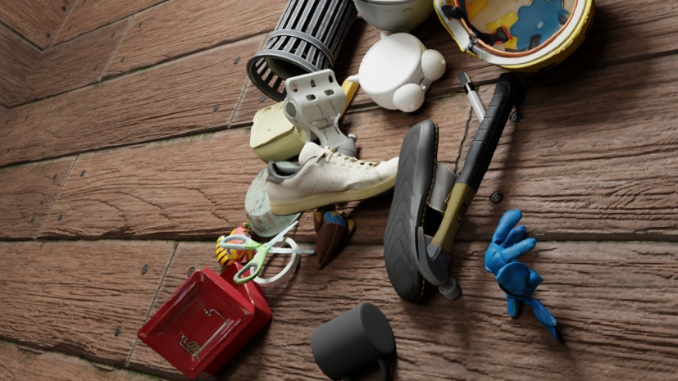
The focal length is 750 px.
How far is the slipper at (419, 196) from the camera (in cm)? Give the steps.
Edges: (428, 119), (410, 301)
Actual span across the line of sight ≈ 26.0 cm
Span in pixels = sqrt((428 - 410)^2 + (301 - 119)^2) = 183 px
Distance = focal length * actual span / span in pixels = 750 * 26.0 / 183 = 106.6 cm
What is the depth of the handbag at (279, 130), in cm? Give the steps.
Edges: (278, 102), (278, 161)
Actual span across the line of sight ≈ 11.0 cm
Span in pixels = 161 - 102 = 59 px
Distance = focal length * actual span / span in pixels = 750 * 11.0 / 59 = 139.8 cm
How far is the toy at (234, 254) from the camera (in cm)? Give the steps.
Edges: (243, 222), (243, 263)
Actual span across the line of sight ≈ 7.4 cm
Span in pixels = 263 - 222 = 41 px
Distance = focal length * actual span / span in pixels = 750 * 7.4 / 41 = 135.4 cm
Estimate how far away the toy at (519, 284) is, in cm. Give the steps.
Edges: (518, 209), (555, 338)
Actual span across the line of sight ≈ 16.2 cm
Span in pixels = sqrt((555 - 518)^2 + (338 - 209)^2) = 134 px
Distance = focal length * actual span / span in pixels = 750 * 16.2 / 134 = 90.7 cm
